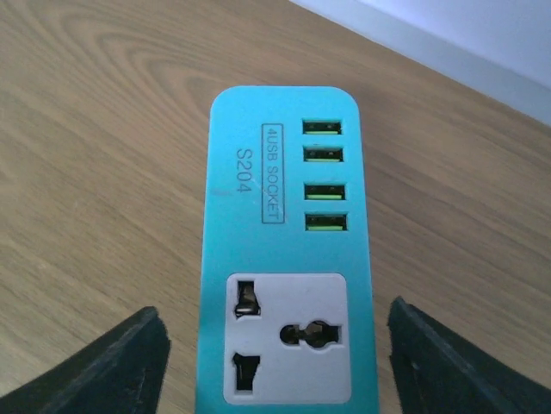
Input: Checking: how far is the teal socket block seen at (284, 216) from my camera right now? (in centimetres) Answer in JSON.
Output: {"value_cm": 10.0}
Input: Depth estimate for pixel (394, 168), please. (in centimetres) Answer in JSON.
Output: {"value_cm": 13.8}
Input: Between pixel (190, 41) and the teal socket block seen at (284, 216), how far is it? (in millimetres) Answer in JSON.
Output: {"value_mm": 102}
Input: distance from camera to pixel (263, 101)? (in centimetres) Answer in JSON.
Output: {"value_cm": 11.0}
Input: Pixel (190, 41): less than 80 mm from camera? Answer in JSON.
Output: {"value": false}
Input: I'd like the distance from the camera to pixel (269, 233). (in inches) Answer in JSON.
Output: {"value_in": 3.9}
